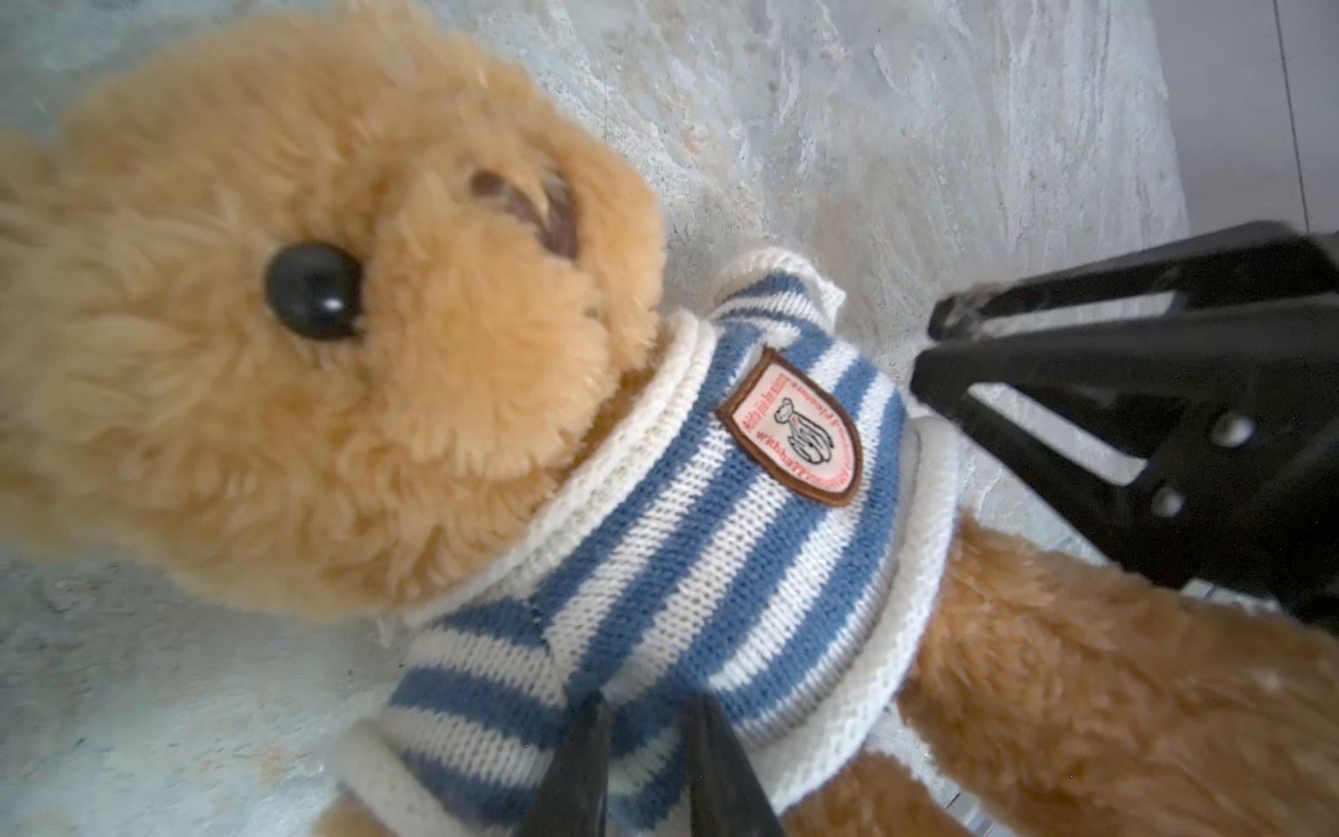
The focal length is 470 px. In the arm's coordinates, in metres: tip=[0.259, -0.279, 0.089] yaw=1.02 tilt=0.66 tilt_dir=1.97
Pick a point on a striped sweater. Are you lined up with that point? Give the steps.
Striped sweater: pixel (685, 579)
Where the gripper would land if lowered straight down: (642, 715)
Error right in the image ≈ 0.005 m
Error up in the image ≈ 0.026 m
Image right, in the arm's axes = (cos(yaw), sin(yaw)) = (cos(1.02), sin(1.02)) = (0.523, 0.852)
Image up, in the arm's axes = (-sin(yaw), cos(yaw)) = (-0.852, 0.523)
Move = error right × image right + error up × image up = 0.005 × (0.523, 0.852) + 0.026 × (-0.852, 0.523) = (-0.020, 0.018) m
New position = tip + move = (0.259, -0.279) + (-0.020, 0.018) = (0.239, -0.261) m
Distance to move = √((-0.020)² + 0.018²) = 0.027 m
Lined up (within 0.02 m)? 0.027 ≥ 0.02, so no
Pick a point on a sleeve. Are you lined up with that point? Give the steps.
Sleeve: pixel (774, 286)
Where the gripper would land if lowered straight down: (642, 715)
Error right in the image ≈ 0.052 m
Error up in the image ≈ 0.098 m
Image right, in the arm's axes = (cos(yaw), sin(yaw)) = (cos(1.02), sin(1.02)) = (0.523, 0.852)
Image up, in the arm's axes = (-sin(yaw), cos(yaw)) = (-0.852, 0.523)
Move = error right × image right + error up × image up = 0.052 × (0.523, 0.852) + 0.098 × (-0.852, 0.523) = (-0.056, 0.096) m
New position = tip + move = (0.259, -0.279) + (-0.056, 0.096) = (0.203, -0.183) m
Distance to move = √((-0.056)² + 0.096²) = 0.111 m
Lined up (within 0.02 m)? 0.111 ≥ 0.02, so no
